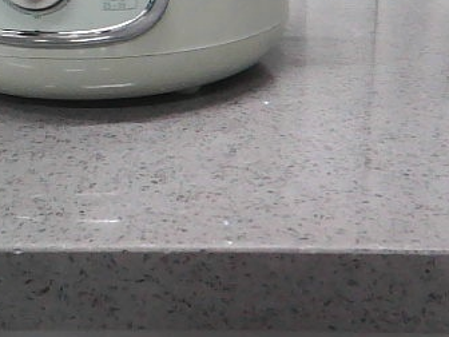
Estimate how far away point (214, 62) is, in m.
0.371
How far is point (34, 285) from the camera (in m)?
0.257
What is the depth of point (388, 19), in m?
0.853
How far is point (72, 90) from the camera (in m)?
0.352
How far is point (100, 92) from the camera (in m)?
0.354
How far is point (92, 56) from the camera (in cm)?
34.0
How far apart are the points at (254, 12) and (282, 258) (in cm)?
17.7
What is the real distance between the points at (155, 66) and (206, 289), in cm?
14.0
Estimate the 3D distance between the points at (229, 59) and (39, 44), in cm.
10.5
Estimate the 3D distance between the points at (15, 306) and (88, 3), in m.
0.149
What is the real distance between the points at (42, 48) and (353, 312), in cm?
20.4
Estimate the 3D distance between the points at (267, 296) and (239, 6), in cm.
17.8
